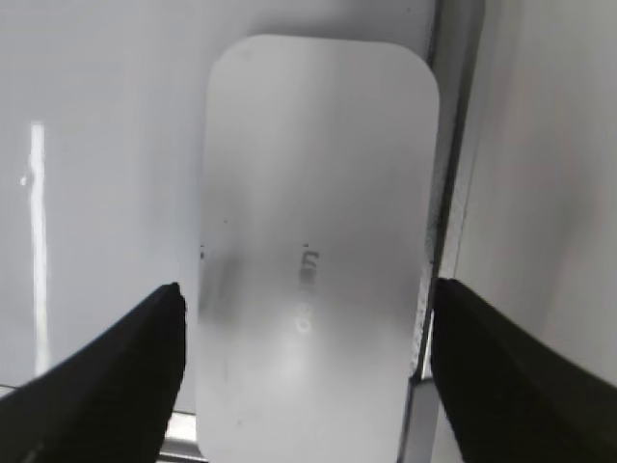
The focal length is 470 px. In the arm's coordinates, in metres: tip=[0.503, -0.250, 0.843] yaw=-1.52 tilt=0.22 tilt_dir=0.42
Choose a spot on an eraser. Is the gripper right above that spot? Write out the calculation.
Eraser: at (318, 242)
Going straight down, the gripper lands at: (309, 290)
Error right in the image ≈ 0.002 m
Error up in the image ≈ 0.014 m
Image right, in the arm's axes = (cos(yaw), sin(yaw)) = (cos(-1.52), sin(-1.52)) = (0.051, -0.999)
Image up, in the arm's axes = (-sin(yaw), cos(yaw)) = (0.999, 0.051)
Move = error right * image right + error up * image up = 0.002 * (0.051, -0.999) + 0.014 * (0.999, 0.051) = (0.014, -0.001) m
Goal = tip + move = (0.503, -0.250) + (0.014, -0.001) = (0.517, -0.251) m
Distance to move = sqrt(0.014^2 + (-0.001)^2) = 0.014 m
Lined up (within 0.02 m)? 0.014 < 0.02, so yes
